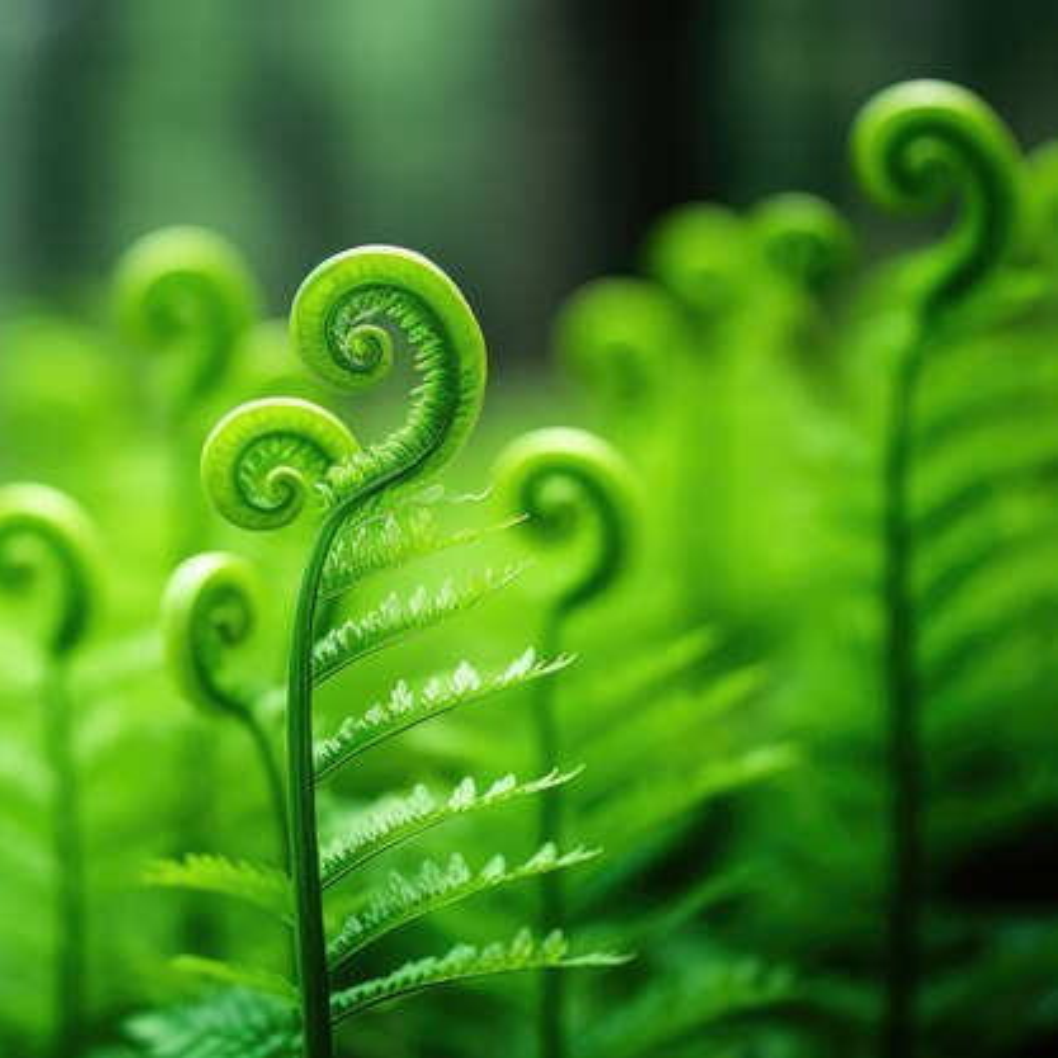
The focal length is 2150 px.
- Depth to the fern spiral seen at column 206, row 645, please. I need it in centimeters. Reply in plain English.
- 43.2 cm, roughly.
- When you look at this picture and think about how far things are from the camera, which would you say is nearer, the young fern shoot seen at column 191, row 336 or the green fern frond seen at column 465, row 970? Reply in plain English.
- The green fern frond is closer.
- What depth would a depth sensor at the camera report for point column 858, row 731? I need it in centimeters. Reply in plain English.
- Roughly 54.6 cm.
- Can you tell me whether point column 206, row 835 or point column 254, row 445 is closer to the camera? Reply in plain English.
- It looks like point column 254, row 445 is nearer.
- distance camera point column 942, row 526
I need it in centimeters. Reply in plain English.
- Roughly 53.4 cm.
